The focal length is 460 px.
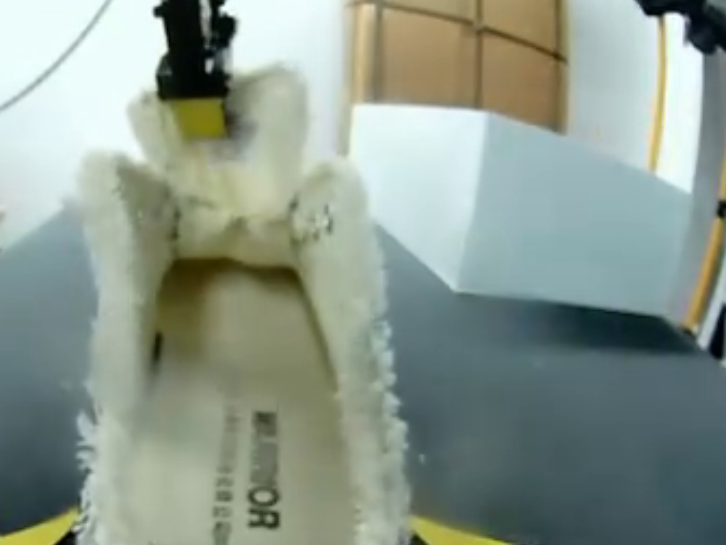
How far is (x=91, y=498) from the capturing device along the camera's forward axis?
71 mm

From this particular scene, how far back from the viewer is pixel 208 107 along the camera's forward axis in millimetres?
154

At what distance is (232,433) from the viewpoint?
4.24 inches

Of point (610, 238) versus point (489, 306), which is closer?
point (489, 306)

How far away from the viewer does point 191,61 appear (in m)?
0.14

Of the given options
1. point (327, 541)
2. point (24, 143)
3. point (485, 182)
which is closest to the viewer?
point (327, 541)

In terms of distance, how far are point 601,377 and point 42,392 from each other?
1.055 feet

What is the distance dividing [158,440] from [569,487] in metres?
0.16

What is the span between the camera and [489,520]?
143 millimetres

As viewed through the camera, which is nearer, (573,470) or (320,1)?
(573,470)

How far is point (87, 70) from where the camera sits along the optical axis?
1230 millimetres

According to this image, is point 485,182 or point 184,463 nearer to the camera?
point 184,463

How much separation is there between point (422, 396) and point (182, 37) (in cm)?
18.2

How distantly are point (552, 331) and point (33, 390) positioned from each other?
0.33 m

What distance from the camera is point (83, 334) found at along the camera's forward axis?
21.4cm

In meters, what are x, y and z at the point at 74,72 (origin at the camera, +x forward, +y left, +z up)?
(1.218, 0.888, 0.728)

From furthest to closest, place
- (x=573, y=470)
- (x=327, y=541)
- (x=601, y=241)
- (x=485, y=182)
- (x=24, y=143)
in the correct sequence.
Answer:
(x=24, y=143)
(x=601, y=241)
(x=485, y=182)
(x=573, y=470)
(x=327, y=541)

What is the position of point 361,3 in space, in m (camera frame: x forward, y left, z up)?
(1.263, -0.051, 0.841)

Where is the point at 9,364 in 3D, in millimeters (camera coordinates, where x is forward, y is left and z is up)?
(174, 172, -39)

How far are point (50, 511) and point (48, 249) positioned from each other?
31.8cm

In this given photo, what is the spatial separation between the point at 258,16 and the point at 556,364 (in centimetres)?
144.0

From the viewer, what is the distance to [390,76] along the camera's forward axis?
1.34 meters

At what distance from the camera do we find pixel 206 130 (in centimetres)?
15.9
